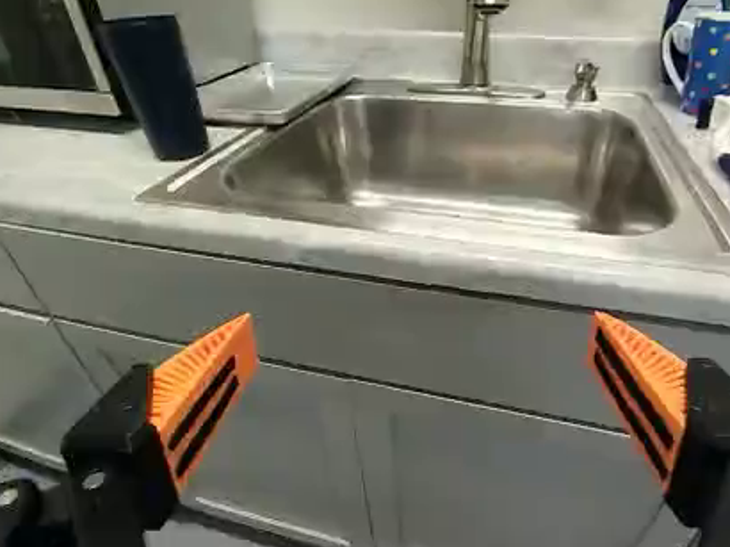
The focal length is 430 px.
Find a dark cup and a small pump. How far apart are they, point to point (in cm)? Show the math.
Dark cup: at (157, 86), depth ~ 51.0 cm
Small pump: at (584, 82), depth ~ 74.8 cm
Gap in the image plane ~ 61.2 cm
Depth gap = 74.8 - 51.0 = 23.8 cm
Total distance = sqrt(gap in the image plane**2 + depth gap**2) = sqrt(61.2**2 + 23.8**2) = 65.7 cm
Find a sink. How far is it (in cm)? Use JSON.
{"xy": [456, 168], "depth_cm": 83.6}
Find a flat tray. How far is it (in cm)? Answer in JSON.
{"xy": [269, 89], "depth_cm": 79.2}
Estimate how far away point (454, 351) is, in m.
0.44
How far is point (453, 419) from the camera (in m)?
0.51
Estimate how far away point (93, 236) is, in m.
0.48
